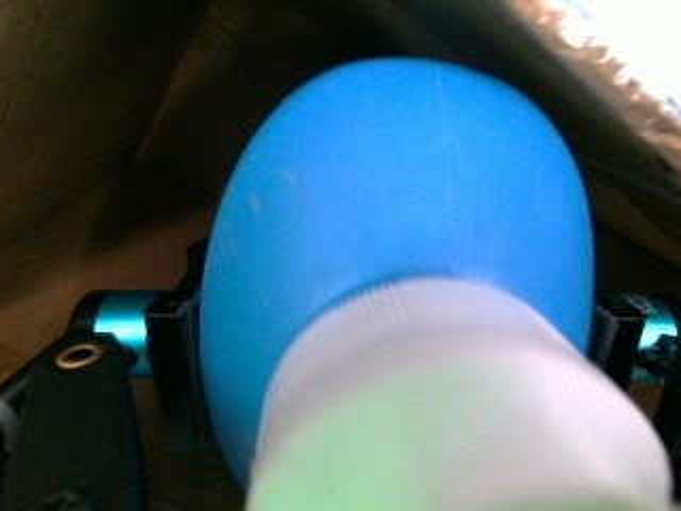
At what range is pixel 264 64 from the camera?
191 millimetres

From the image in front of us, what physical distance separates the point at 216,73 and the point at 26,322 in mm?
136

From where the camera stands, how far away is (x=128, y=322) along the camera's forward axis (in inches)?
3.45

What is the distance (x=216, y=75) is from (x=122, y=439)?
0.164 meters

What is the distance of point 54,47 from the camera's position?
0.082 m

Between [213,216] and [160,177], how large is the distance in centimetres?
2.7

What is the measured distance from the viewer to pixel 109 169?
15.8cm

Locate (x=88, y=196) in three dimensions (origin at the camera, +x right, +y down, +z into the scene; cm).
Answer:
(-8.0, -1.8, 14.4)

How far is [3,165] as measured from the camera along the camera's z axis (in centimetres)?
8.4

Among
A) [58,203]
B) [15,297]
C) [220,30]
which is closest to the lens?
[15,297]

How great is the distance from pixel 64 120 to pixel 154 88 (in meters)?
0.073

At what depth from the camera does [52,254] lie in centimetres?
11.2

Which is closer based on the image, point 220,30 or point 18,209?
point 18,209

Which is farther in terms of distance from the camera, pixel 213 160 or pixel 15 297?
pixel 213 160

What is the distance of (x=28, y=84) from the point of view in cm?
8.0

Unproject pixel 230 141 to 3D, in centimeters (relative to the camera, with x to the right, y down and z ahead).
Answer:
(-4.8, -5.0, 20.1)

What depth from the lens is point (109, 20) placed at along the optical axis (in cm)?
10.1
